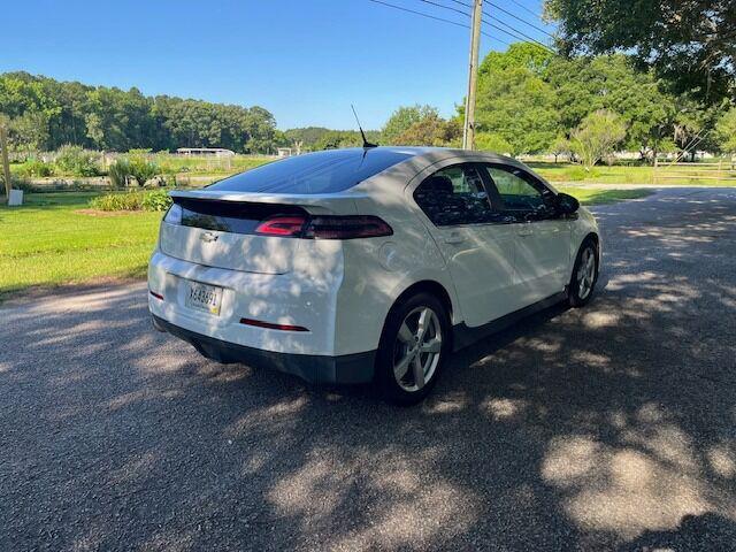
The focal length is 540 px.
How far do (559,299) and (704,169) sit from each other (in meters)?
34.4

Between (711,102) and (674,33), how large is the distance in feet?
17.5

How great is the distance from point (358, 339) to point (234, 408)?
1.02m

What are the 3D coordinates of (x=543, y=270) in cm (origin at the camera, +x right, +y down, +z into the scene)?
(150, -4, 463)

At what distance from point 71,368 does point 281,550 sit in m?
2.67

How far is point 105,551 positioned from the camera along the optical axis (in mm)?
2188

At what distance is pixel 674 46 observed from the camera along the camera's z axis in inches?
501

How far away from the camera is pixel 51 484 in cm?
262

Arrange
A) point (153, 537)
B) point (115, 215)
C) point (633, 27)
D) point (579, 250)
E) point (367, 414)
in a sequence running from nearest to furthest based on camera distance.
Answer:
point (153, 537), point (367, 414), point (579, 250), point (633, 27), point (115, 215)

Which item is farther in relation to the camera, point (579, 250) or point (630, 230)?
point (630, 230)

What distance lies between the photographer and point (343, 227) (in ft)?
9.63

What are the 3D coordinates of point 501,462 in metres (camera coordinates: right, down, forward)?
(0.70, 0.97, 2.81)

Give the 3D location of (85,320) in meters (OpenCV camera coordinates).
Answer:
(-2.77, 0.43, 5.30)

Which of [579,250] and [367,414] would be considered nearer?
[367,414]

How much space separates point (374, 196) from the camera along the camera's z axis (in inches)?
125

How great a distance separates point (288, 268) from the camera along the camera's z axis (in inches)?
114

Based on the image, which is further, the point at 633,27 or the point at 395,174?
the point at 633,27

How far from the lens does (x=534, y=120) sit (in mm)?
55281

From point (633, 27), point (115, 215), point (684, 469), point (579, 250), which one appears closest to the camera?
point (684, 469)

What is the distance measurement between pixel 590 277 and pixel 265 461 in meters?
4.22

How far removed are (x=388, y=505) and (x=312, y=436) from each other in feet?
2.45

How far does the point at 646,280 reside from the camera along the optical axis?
22.5ft

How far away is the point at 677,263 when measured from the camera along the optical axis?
25.7 ft
